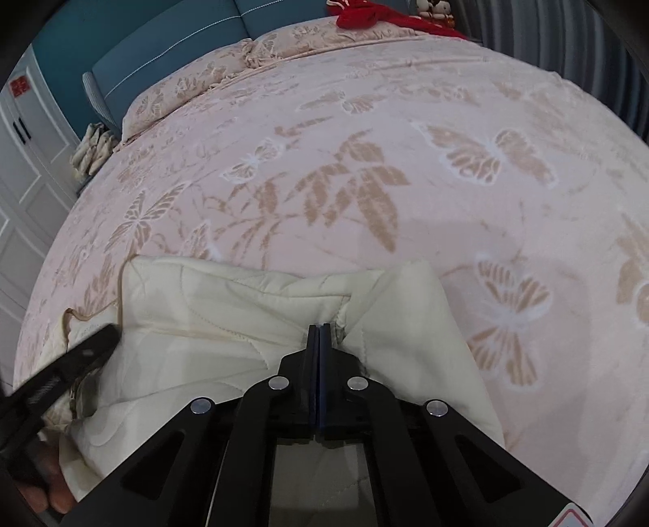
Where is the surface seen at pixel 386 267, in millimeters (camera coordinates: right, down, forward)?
(31, -3, 125)

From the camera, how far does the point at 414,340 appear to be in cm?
9.0

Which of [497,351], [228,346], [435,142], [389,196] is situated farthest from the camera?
[435,142]

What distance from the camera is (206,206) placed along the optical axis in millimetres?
200

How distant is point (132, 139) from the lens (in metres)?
0.71

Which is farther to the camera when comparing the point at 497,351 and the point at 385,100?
the point at 385,100

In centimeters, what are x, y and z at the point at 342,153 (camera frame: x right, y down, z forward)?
(1.3, -9.9, 19.1)

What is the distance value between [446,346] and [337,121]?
0.24 meters

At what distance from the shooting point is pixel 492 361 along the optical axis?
0.285ft

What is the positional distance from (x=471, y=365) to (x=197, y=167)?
0.33m

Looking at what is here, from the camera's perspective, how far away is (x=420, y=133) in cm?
18.9

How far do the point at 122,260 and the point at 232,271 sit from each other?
0.595ft

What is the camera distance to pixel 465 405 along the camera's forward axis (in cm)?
7.1

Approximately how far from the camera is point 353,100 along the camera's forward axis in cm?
26.5

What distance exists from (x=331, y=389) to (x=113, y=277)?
0.26m

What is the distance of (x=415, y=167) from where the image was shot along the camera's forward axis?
164 mm

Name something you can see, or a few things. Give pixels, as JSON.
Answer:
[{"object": "headboard", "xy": [170, 53]}]

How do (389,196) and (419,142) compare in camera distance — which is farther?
(419,142)
